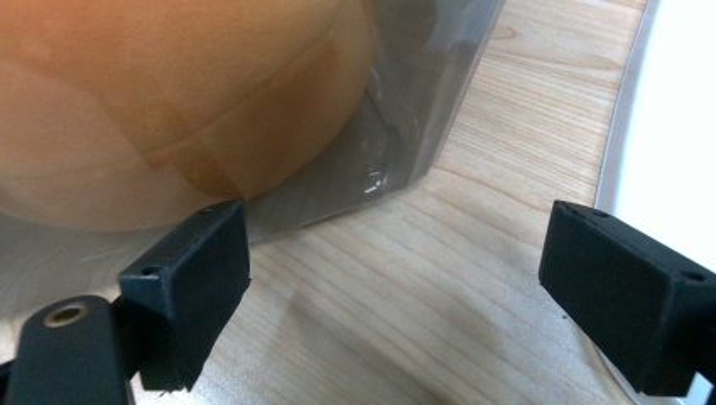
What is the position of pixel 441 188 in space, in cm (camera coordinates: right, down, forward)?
(3.3, -0.5, 14.3)

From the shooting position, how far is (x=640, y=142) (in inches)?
5.93

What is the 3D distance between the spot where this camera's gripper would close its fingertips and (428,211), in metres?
0.031

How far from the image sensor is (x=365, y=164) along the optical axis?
15.0 centimetres

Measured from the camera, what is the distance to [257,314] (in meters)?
0.120

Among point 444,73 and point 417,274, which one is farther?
point 444,73

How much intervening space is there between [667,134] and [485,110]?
7.5cm

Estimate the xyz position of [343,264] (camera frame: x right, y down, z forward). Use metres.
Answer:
(-0.005, 0.022, 0.128)

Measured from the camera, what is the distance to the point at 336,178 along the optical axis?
147mm

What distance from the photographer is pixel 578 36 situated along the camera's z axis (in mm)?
187

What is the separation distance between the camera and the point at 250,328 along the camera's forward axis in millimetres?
118

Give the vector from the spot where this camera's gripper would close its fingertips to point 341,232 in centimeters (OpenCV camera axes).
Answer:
(-1.4, 0.4, 2.2)

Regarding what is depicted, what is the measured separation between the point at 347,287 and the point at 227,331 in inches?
1.61

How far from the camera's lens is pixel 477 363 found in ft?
0.363

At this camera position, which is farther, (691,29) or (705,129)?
(691,29)

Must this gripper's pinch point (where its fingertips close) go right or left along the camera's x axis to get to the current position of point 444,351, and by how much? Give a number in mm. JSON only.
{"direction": "right", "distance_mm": 18}

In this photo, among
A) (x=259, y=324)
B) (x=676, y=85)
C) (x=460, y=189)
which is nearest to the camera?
(x=259, y=324)

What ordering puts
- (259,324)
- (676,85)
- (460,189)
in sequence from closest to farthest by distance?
1. (259,324)
2. (460,189)
3. (676,85)

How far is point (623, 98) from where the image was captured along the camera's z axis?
16.4cm

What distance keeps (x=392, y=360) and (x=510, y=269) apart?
51mm

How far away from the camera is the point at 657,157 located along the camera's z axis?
0.481ft

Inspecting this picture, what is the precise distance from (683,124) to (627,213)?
5.8 cm

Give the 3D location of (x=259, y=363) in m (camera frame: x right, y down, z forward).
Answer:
(-0.030, 0.050, 0.113)

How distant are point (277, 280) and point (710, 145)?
179 millimetres

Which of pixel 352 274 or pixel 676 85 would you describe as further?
pixel 676 85

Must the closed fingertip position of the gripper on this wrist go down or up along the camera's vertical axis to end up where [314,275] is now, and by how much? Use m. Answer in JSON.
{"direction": "down", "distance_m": 0.019}
